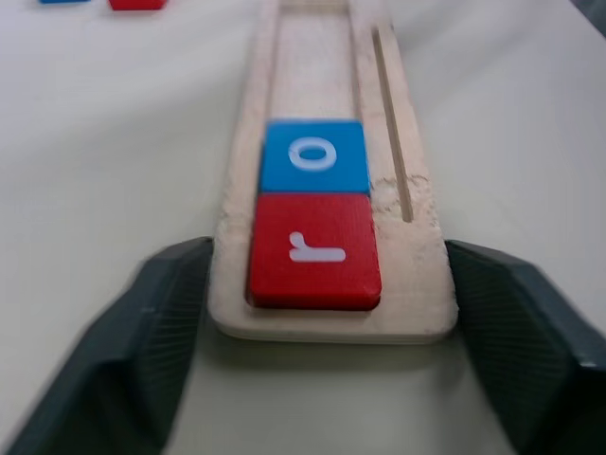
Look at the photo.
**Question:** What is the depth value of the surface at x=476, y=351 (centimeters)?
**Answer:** 8.2 cm.

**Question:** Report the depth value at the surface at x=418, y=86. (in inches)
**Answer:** 5.7 in.

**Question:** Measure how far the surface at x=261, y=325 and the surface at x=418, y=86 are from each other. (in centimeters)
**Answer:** 11.4 cm.

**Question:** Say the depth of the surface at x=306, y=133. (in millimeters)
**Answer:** 113 mm.

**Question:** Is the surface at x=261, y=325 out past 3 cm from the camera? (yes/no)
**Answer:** Yes.

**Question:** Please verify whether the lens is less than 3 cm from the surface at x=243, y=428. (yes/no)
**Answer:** No.

